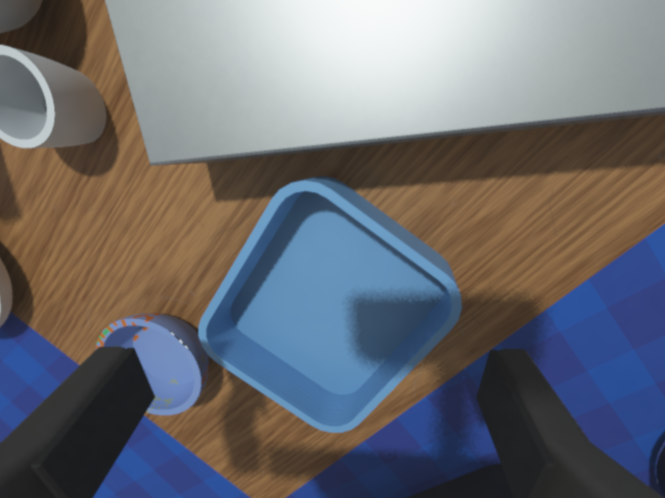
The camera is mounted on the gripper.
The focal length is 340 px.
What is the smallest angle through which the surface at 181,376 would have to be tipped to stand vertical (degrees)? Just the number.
90
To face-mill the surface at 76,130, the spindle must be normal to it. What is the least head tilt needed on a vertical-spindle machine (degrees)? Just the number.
86
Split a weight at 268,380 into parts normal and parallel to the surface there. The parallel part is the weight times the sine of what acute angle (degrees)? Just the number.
90
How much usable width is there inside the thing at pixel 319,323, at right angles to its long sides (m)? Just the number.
0.069
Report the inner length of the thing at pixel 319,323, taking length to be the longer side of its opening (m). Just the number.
0.078
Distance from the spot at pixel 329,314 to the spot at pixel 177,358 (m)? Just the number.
0.082
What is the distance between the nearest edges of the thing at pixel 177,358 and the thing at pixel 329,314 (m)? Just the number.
0.013
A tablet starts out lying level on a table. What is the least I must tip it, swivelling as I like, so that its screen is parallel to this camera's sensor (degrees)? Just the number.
20
